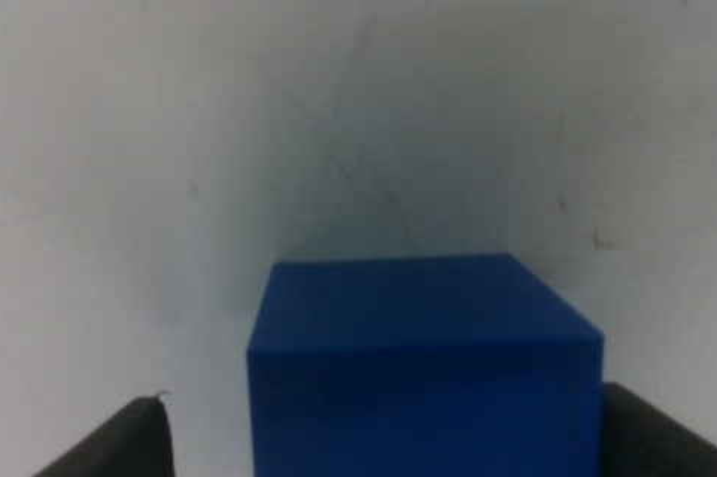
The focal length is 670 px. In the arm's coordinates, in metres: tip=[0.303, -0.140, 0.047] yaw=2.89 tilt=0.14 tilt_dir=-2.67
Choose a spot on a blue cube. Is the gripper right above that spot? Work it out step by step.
Blue cube: at (421, 394)
Going straight down, the gripper lands at: (375, 444)
Gap right in the image ~ 0.005 m
Gap up in the image ~ 0.018 m
Image right, in the arm's axes = (cos(yaw), sin(yaw)) = (cos(2.89), sin(2.89)) = (-0.969, 0.249)
Image up, in the arm's axes = (-sin(yaw), cos(yaw)) = (-0.249, -0.969)
Move = gap right * image right + gap up * image up = 0.005 * (-0.969, 0.249) + 0.018 * (-0.249, -0.969) = (-0.009, -0.016) m
Target = tip + move = (0.303, -0.140) + (-0.009, -0.016) = (0.294, -0.156) m
Distance to move = sqrt((-0.009)**2 + (-0.016)**2) = 0.018 m
Lined up (within 0.02 m)? 0.018 < 0.02, so yes
